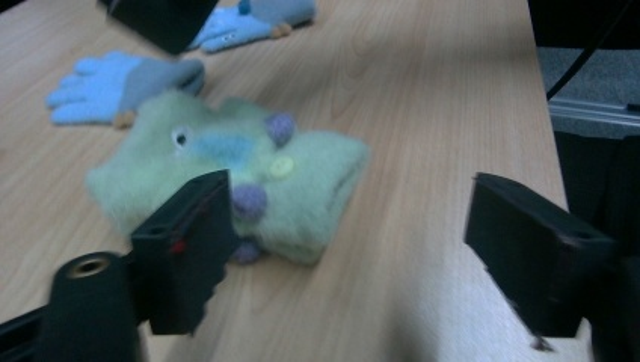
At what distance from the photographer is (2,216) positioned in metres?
0.190

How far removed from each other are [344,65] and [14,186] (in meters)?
0.237

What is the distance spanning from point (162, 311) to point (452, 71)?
235 mm

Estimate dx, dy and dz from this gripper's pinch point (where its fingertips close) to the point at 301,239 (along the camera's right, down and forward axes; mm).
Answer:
(-17, 16, 19)

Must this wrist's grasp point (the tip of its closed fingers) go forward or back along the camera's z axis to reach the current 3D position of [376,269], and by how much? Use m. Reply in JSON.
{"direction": "forward", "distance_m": 0.032}

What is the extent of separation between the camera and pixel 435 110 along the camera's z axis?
209 mm

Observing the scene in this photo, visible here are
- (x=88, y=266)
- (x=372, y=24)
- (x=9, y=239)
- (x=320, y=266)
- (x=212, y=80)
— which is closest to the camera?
(x=88, y=266)

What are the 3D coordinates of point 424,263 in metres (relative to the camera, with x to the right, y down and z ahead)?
(0.046, 0.036, 0.145)

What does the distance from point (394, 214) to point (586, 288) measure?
0.326ft

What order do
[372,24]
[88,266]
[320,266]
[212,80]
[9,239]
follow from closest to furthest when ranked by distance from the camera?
[88,266], [320,266], [9,239], [212,80], [372,24]

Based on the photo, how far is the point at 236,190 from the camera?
13.3 centimetres

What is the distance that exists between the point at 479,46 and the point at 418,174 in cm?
14.4

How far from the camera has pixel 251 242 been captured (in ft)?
0.473

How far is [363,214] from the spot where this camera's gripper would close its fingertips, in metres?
0.053

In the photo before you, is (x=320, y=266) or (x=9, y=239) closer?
(x=320, y=266)

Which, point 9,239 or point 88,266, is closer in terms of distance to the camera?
point 88,266

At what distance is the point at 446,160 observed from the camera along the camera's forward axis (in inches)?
7.17

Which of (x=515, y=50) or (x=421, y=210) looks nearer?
(x=421, y=210)

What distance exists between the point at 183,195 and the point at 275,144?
0.071m

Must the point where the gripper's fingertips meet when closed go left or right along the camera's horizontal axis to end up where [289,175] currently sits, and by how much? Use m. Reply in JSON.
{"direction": "left", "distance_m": 0.023}

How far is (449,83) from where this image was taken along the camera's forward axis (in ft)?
0.741

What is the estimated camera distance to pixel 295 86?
0.242 m

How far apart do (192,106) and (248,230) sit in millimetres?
67

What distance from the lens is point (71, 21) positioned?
1.222 ft

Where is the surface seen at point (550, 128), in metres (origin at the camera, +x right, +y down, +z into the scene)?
(0.134, -0.031, 0.189)

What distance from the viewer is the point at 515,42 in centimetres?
25.0

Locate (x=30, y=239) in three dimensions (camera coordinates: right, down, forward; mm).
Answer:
(-157, 31, 177)
